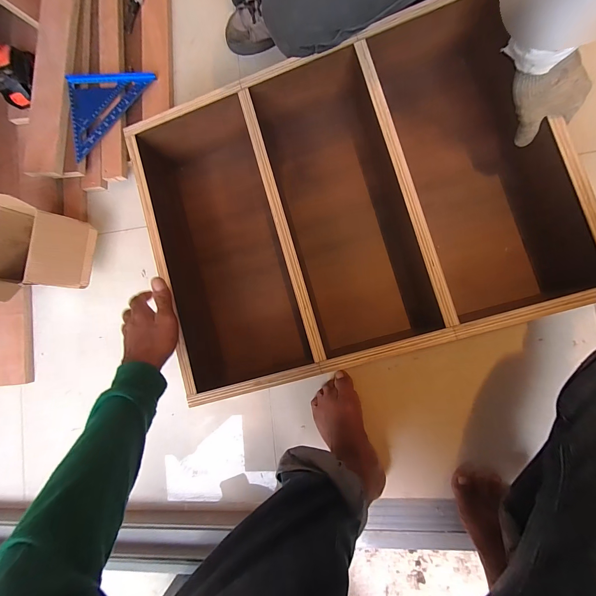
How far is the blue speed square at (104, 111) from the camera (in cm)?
63.5
